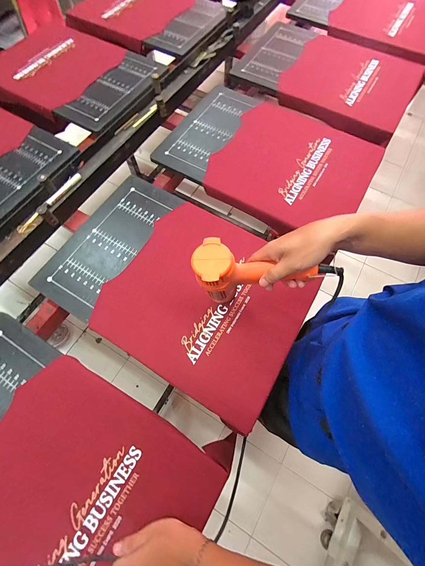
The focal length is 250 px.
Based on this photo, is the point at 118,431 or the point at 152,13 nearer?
the point at 118,431

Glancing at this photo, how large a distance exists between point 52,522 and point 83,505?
0.052 m

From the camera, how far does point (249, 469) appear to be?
1.196 meters

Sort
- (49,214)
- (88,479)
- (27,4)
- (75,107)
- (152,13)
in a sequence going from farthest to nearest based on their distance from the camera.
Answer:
(27,4), (152,13), (75,107), (49,214), (88,479)

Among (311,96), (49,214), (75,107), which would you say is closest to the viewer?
(49,214)

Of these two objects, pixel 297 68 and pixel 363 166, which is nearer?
pixel 363 166

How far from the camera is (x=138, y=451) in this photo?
46.5 centimetres

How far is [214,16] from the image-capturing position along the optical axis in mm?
1083

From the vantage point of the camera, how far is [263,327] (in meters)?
0.557

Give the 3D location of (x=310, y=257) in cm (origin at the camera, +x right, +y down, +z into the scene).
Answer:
(13.0, -3.4, 32.9)

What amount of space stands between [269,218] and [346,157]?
341 mm

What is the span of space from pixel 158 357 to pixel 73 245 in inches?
14.63

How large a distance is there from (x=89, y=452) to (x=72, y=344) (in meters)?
1.013

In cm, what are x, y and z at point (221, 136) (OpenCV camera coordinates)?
(3.0, -47.0, 79.2)

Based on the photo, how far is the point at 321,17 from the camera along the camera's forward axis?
1095mm

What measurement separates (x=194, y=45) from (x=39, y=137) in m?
0.705

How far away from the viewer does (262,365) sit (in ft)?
1.760

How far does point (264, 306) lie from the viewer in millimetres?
560

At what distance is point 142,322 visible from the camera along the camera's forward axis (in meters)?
0.561

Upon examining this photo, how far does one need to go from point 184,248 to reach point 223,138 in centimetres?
42.7

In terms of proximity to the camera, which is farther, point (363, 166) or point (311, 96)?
point (311, 96)

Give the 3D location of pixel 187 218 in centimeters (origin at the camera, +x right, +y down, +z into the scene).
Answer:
(-6.5, -16.8, 64.2)

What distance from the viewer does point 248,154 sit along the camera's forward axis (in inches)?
29.68
